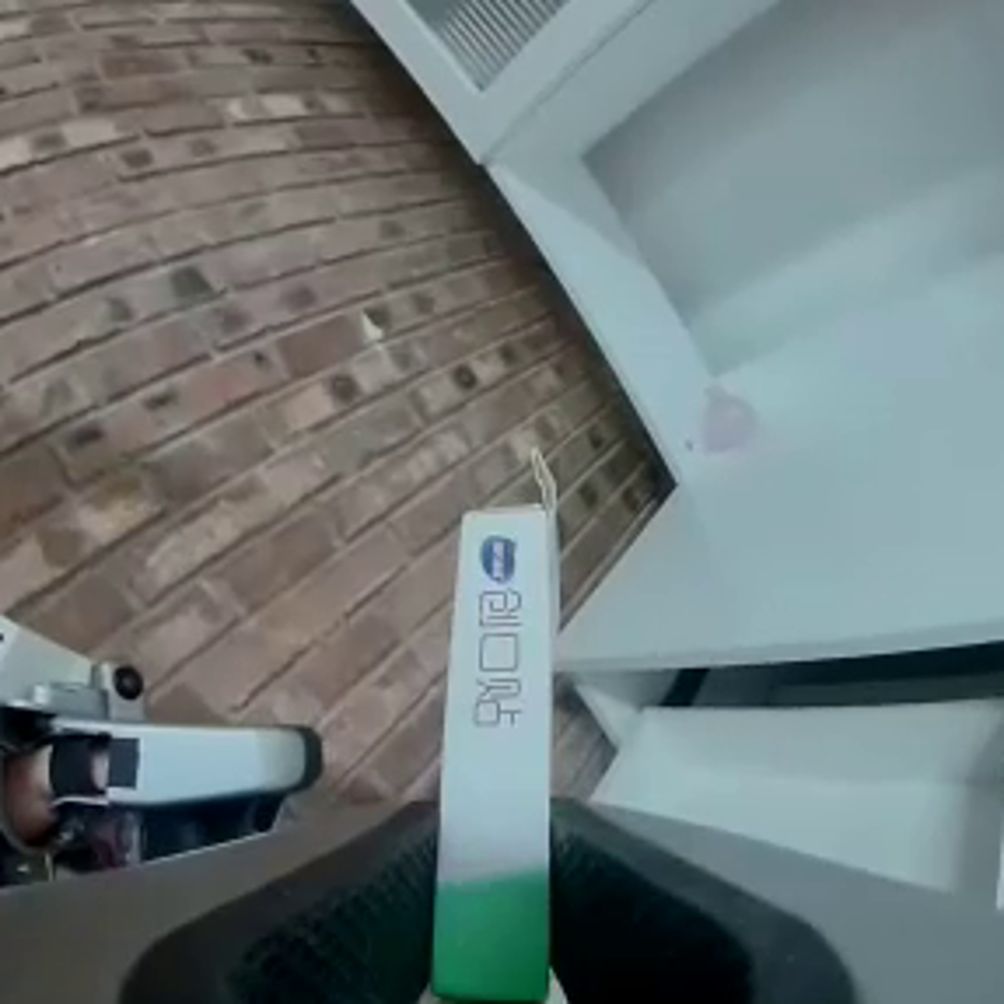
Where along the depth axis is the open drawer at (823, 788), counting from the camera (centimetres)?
Roughly 40.4 cm from the viewpoint.
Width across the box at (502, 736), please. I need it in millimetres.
I'd say 22 mm.
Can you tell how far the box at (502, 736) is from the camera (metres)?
I'd estimate 0.106 m.
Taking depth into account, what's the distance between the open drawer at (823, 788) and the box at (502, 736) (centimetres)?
It's about 45.5 cm.
